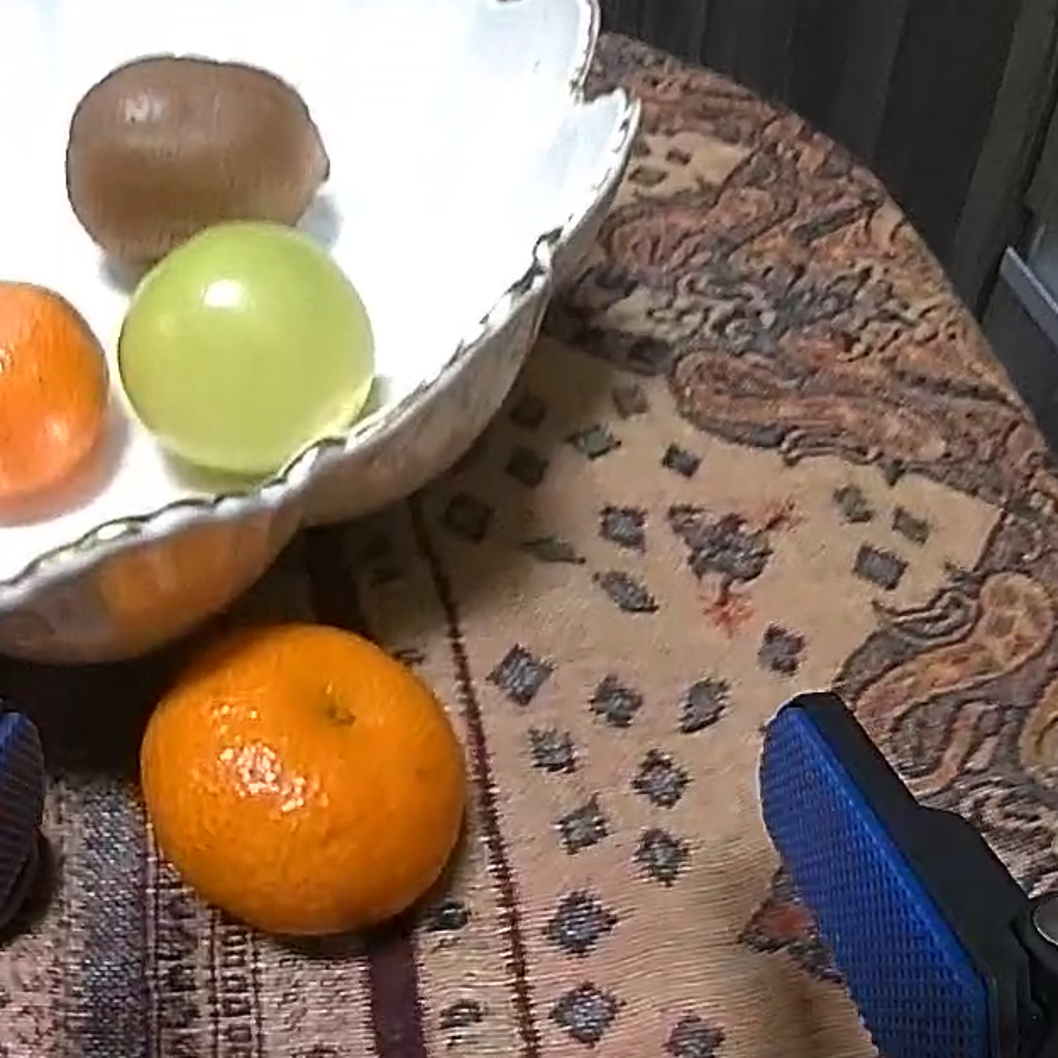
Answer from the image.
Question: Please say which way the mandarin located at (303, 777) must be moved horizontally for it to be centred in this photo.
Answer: right

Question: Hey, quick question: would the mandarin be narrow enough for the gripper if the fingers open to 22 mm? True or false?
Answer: False.

